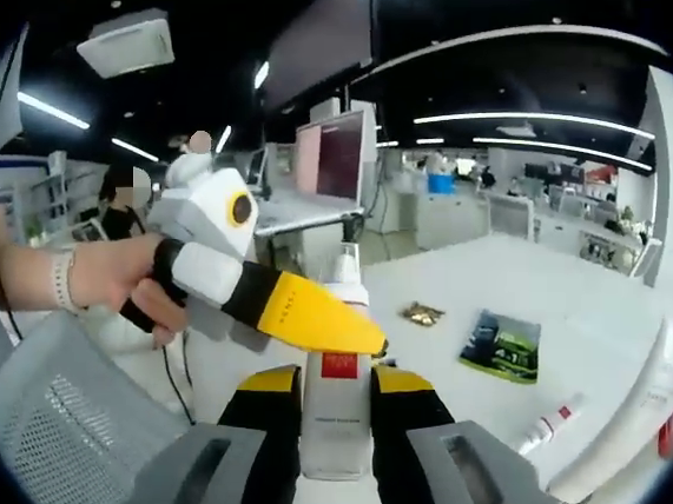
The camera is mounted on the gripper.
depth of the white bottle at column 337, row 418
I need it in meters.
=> Approx. 0.08 m
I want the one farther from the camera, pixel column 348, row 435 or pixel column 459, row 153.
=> Pixel column 459, row 153
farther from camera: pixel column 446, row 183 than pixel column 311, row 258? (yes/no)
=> Yes
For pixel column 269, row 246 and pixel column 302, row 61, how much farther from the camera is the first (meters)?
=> Approx. 1.25 m
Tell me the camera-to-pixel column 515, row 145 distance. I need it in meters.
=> Approx. 3.92 m
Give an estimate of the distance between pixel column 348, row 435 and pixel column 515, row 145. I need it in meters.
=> Approx. 5.87 m
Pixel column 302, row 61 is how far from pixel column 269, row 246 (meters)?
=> Approx. 1.40 m
